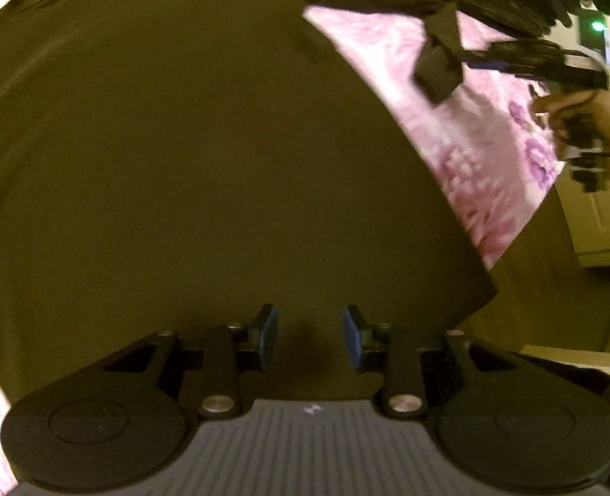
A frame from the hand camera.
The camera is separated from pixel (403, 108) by 12.5 in.
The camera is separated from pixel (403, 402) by 2.4 in.
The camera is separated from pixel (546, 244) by 54.7 in.
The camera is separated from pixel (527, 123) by 16.5 in.
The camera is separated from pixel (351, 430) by 2.2 in.
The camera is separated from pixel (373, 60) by 12.2 in.
